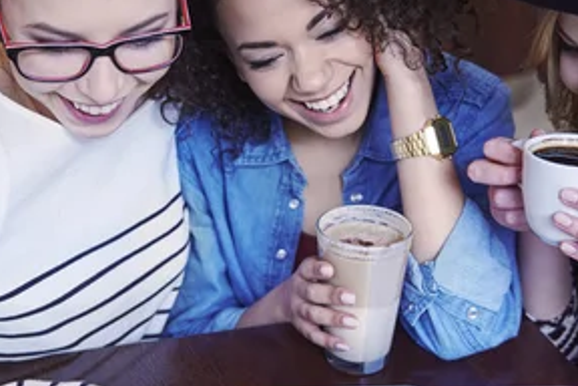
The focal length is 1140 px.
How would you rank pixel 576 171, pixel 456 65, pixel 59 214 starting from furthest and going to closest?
pixel 456 65
pixel 59 214
pixel 576 171

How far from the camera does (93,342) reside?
145 centimetres

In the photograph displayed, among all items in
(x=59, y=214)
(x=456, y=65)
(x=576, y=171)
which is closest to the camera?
(x=576, y=171)

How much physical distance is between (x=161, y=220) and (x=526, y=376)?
48cm

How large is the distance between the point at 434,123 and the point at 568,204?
0.32m

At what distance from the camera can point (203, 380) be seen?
1.26m

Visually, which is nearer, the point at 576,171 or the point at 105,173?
the point at 576,171

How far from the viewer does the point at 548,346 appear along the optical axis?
1.38m

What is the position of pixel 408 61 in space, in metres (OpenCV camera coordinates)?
(0.15, -0.17, 1.44)

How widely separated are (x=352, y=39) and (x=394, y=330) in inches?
14.1

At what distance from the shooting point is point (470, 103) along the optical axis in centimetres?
155

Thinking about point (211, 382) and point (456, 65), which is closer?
point (211, 382)

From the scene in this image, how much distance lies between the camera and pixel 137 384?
125 centimetres

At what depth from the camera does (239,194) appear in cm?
155

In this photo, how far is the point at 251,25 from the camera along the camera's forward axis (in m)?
1.37

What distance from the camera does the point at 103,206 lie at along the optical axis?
137 centimetres

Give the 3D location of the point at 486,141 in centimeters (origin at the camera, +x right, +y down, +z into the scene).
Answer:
(25, -6, 144)

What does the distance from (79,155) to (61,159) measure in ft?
0.10

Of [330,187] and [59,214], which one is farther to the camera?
[330,187]

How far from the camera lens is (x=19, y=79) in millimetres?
1289

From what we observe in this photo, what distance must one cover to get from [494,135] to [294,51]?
1.12 ft

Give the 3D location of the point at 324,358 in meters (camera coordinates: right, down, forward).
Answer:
(0.04, 0.19, 1.31)

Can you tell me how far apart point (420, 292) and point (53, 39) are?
51 centimetres
